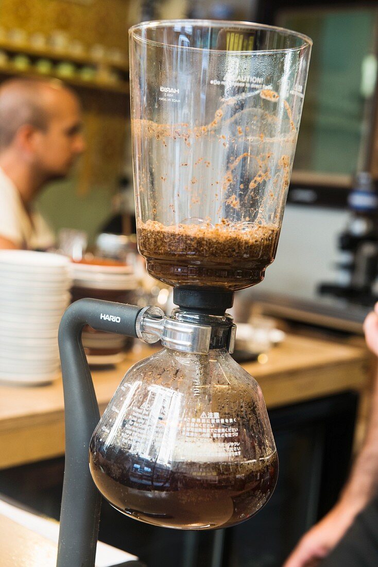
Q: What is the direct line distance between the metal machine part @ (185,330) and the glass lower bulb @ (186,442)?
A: Around 2.7 in.
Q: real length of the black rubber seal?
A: Around 1.5 in.
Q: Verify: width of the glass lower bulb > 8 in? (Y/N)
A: N.
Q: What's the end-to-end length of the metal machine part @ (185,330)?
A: Around 2.4 in.
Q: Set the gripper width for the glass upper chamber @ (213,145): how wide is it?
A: Around 3.8 in.
